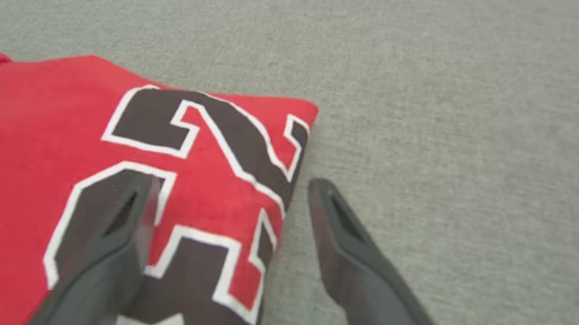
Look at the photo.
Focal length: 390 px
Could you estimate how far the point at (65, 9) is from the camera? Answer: 24.7cm
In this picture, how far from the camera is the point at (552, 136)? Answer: 16.9cm
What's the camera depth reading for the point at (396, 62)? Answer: 20.0cm
